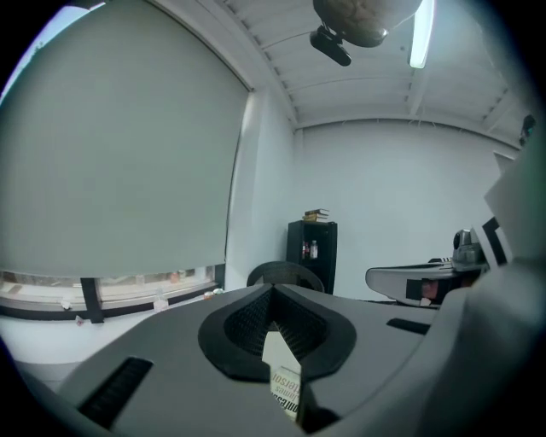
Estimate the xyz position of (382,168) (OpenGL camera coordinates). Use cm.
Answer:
(158.4, 72.0, -145.1)

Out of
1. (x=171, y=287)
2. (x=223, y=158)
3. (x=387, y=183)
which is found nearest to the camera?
(x=171, y=287)

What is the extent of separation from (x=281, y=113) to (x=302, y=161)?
2.743 feet

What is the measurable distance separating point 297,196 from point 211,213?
140.3 cm

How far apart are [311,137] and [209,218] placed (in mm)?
2169

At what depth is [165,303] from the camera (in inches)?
16.35

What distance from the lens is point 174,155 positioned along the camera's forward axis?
24.98 inches

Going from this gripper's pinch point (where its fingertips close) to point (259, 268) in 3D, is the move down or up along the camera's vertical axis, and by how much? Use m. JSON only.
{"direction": "down", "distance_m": 0.331}

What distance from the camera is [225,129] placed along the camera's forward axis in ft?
3.294

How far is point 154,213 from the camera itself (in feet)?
1.813

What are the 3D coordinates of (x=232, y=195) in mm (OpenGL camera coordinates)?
(-353, 197, -1087)

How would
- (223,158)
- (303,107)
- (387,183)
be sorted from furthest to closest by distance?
(303,107), (387,183), (223,158)

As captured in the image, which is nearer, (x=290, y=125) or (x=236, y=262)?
(x=236, y=262)

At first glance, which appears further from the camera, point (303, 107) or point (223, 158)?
point (303, 107)

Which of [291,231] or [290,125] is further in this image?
[290,125]

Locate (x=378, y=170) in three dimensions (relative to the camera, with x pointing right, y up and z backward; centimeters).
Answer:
(152.0, 69.4, -148.0)

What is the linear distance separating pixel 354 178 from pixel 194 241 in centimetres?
204.1

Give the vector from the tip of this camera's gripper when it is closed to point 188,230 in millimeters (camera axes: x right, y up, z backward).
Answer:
(-552, -22, -636)

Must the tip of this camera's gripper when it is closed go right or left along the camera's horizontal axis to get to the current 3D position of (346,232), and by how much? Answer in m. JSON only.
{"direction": "right", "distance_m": 0.997}

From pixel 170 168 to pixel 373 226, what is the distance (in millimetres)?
2154

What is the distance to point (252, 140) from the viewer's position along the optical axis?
3.576ft

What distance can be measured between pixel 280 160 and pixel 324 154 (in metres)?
0.906

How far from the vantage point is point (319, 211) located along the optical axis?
1254 millimetres

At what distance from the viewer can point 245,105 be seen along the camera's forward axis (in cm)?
122.0

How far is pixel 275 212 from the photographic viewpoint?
1340 mm

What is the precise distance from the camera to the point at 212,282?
101.3 cm

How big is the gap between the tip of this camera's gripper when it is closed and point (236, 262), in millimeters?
957
